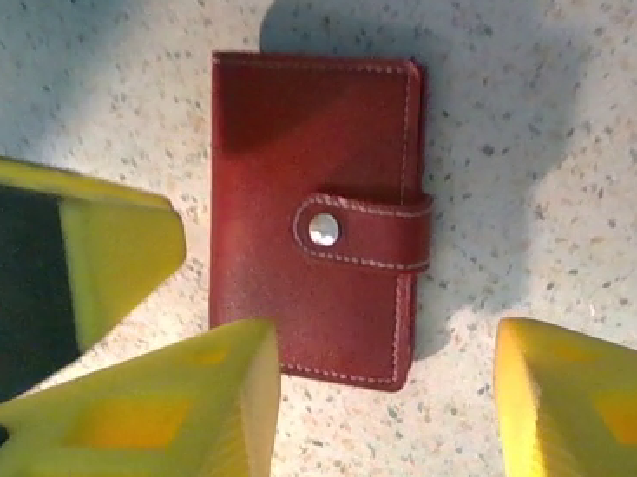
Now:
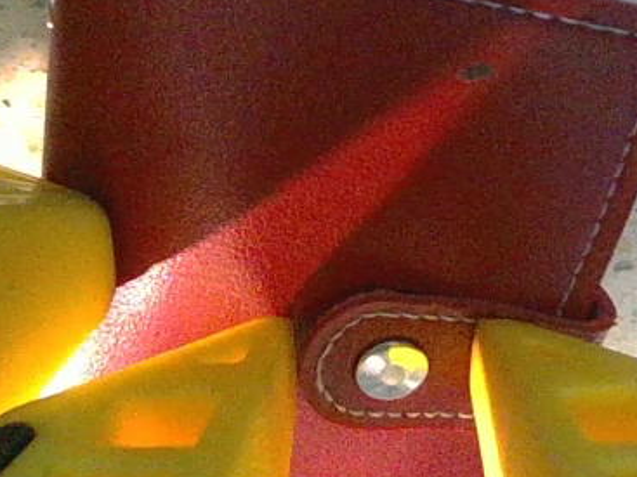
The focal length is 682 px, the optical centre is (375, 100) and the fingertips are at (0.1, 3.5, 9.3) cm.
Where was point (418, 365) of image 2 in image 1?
[333, 228]
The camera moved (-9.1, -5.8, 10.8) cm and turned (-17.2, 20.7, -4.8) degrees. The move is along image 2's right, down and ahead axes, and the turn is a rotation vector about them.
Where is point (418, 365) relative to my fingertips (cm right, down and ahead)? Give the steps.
Match in image 1: (333, 228)
Lens distortion: small
With the camera's turn undone = (333, 228) rotated by (17.2, -20.7, 4.8) degrees = (66, 6)
Shift in y = 6 - 365 = -359 px
Pixels from centre = 6 - 100 = -94 px
Depth = (focal length * move down - pixels from centre * move ahead) / shift = (682 * (-5.8) - (-94) * 10.8) / (-359) = (-3955.6 - (-1015.2)) / (-359) = -2940.4 / (-359) = 8.2 cm
Right of the camera = (x - centre x) * depth / focal length = (418 - 375) * 8.2 / 682 = 0.5 cm
Down from the camera = (y - centre y) * depth / focal length = (365 - 100) * 8.2 / 682 = 3.2 cm
From the fingertips = (right, down, depth) - fingertips = (0.5, 3.2, 8.2) - (0.1, 3.5, 9.3) = (0.4, -0.3, -1.1) cm
Would the fingertips close on that exact spot? yes
